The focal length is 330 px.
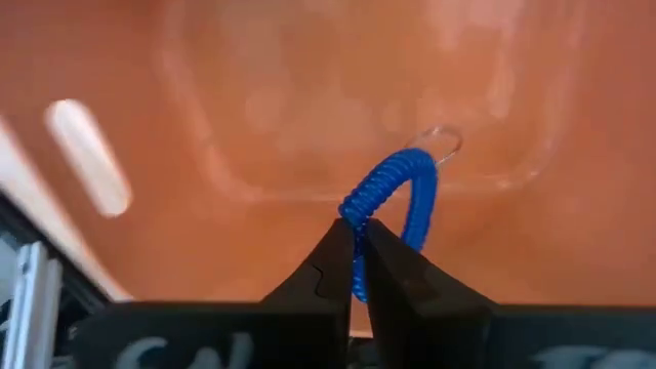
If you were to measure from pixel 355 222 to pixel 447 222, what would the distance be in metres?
0.080

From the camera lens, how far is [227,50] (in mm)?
156

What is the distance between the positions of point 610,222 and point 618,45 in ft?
0.202

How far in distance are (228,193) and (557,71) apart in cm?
17.1

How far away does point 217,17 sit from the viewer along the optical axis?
14.9 cm

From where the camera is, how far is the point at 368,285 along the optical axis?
96 mm

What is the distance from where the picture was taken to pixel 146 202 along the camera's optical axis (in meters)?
0.151

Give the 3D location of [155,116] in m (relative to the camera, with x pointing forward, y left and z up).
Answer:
(0.157, 0.081, 0.032)

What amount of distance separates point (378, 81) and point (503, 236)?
3.54 inches

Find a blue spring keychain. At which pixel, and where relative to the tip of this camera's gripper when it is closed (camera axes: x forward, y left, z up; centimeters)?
(387, 176), offset (-0.4, -0.8, 2.1)

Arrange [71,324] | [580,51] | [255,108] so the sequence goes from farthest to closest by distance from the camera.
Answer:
[71,324] > [255,108] > [580,51]

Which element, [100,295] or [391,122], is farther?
[100,295]

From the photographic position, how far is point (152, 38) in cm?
15.0

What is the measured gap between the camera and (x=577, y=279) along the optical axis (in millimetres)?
121

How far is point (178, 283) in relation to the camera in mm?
152

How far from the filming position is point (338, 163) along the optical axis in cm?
17.6

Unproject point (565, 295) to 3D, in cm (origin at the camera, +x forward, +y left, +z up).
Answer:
(11.9, -8.6, -4.0)

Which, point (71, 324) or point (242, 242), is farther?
point (71, 324)
